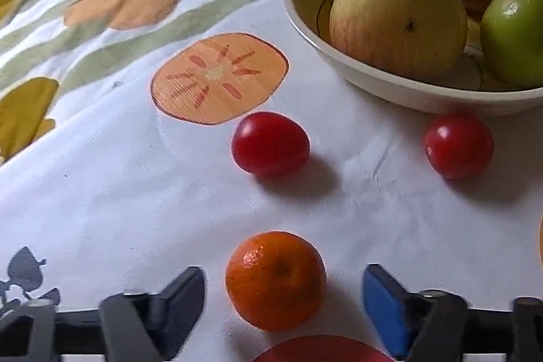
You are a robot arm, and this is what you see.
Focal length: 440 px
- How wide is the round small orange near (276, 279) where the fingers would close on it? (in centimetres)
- 4 cm
